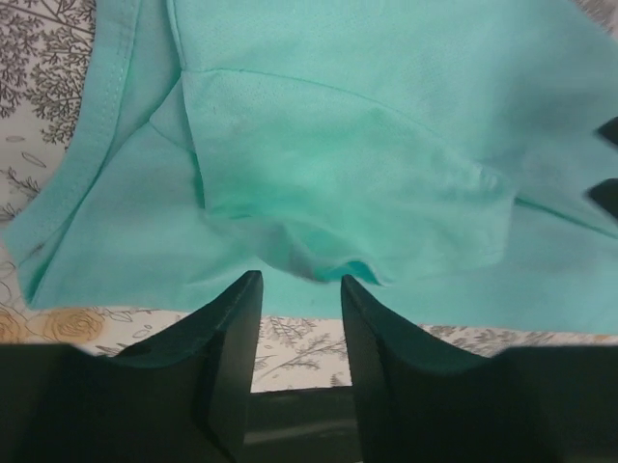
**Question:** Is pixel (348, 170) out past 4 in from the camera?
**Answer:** yes

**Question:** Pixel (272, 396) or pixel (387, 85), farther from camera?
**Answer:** pixel (272, 396)

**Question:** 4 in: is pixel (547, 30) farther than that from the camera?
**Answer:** yes

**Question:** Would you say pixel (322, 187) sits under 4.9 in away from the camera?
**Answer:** no

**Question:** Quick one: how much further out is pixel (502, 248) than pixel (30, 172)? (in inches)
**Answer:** approx. 3.5 in

